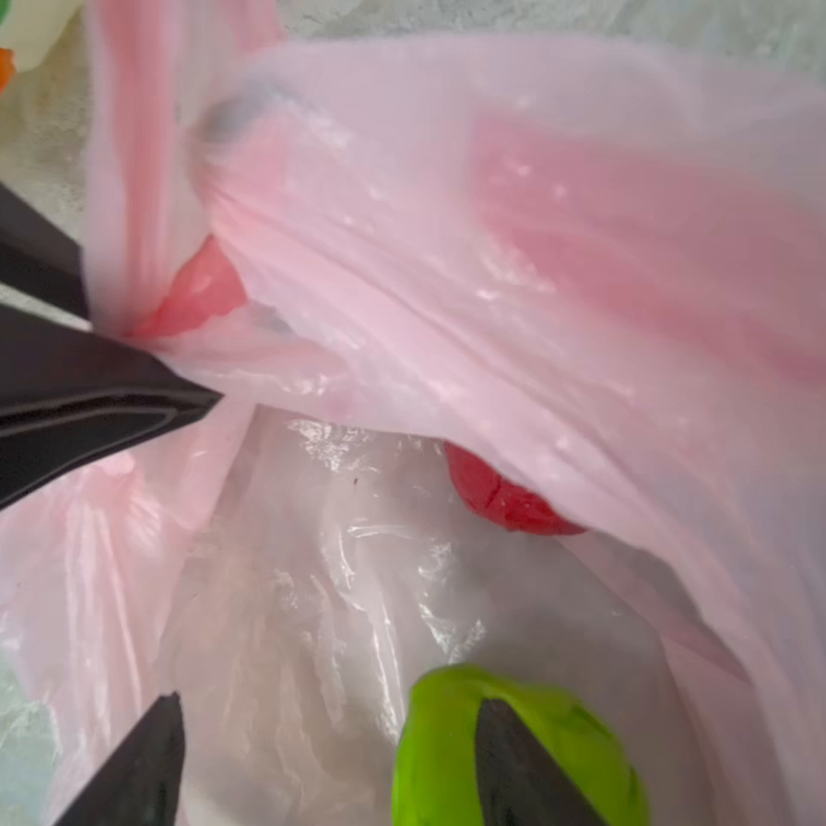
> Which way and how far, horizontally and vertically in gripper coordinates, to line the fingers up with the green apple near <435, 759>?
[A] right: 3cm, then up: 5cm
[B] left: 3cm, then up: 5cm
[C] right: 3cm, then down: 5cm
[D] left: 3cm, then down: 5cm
C
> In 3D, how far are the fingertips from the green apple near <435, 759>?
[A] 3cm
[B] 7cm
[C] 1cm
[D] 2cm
B
